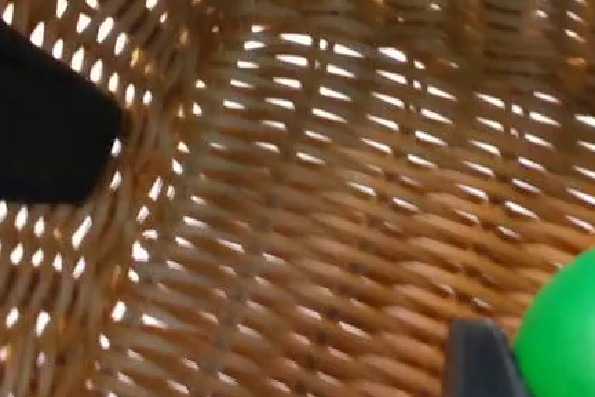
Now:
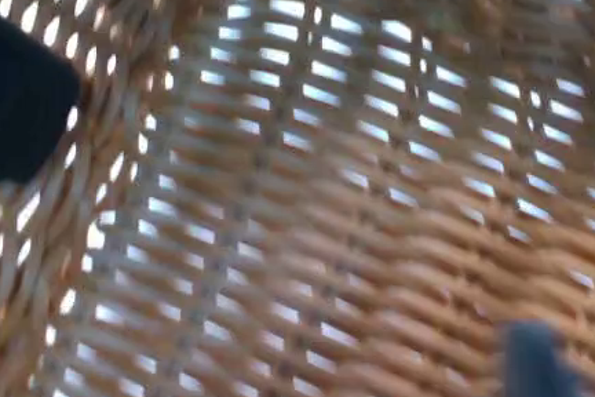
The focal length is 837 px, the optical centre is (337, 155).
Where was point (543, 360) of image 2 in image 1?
on the gripper
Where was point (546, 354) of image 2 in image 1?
on the gripper
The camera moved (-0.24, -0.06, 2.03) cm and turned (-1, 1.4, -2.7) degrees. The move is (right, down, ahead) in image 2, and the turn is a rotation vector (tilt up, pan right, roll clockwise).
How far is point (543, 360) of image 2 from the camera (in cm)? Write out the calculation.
In image 1: it moves with the camera, so can't triangulate
Estimated depth ≈ 10.4 cm
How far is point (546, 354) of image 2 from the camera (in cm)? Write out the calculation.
In image 1: it moves with the camera, so can't triangulate
Estimated depth ≈ 10.6 cm
